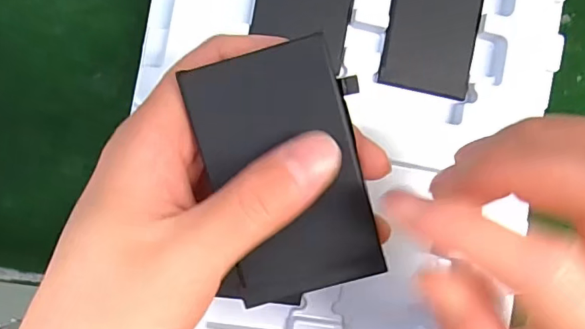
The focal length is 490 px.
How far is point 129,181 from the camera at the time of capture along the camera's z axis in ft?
0.482

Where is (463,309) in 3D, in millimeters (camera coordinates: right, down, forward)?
(46, 39, 134)

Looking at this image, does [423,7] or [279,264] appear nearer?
[279,264]

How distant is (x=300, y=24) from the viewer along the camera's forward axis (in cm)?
25.6

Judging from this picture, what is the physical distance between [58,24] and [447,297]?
0.774 ft

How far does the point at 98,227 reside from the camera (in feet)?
0.482

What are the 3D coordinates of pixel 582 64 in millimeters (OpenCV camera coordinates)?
(182, -63, 310)

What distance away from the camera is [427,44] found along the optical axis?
0.868 ft

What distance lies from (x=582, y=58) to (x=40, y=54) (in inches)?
12.54

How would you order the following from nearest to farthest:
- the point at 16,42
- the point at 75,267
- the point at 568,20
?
the point at 75,267 → the point at 16,42 → the point at 568,20

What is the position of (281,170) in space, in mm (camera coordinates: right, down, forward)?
(-3, 2, 147)

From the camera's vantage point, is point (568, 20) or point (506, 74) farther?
point (568, 20)

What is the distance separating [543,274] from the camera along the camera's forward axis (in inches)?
4.65

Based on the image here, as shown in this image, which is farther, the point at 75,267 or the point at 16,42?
the point at 16,42

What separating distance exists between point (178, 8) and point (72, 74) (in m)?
0.071

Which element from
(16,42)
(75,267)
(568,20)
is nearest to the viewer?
(75,267)

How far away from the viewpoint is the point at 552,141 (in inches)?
5.11

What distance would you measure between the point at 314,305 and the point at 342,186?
11.4 cm

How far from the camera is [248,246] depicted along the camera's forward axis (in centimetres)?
14.6

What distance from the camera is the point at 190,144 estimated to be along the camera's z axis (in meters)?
0.159

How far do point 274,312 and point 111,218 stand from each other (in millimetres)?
135

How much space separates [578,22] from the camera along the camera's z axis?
31.0 centimetres

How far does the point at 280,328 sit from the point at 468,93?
16.0 cm
